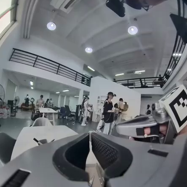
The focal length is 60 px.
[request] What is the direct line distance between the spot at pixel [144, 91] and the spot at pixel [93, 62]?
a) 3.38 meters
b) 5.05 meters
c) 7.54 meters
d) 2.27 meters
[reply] b
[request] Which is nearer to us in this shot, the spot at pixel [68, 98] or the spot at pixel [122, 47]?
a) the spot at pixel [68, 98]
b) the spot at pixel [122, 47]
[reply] b
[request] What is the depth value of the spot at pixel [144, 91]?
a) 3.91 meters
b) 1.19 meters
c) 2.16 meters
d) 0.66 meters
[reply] a
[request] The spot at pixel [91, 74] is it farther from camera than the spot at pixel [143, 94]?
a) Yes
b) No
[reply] a
